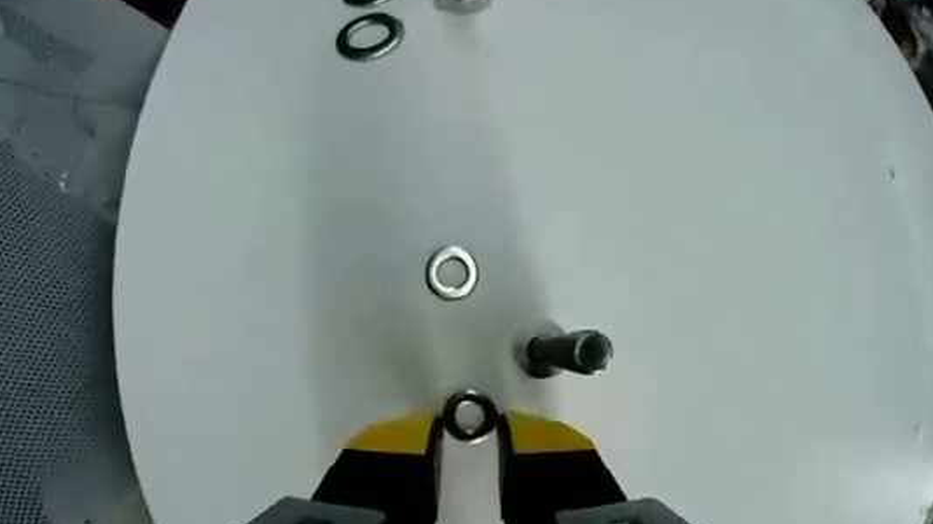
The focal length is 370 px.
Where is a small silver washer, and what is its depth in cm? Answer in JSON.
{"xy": [451, 254], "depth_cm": 13.7}
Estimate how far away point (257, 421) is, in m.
0.123
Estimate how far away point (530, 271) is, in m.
0.135
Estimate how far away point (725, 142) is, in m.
0.148
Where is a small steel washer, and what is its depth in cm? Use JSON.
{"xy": [357, 53], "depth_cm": 16.3}
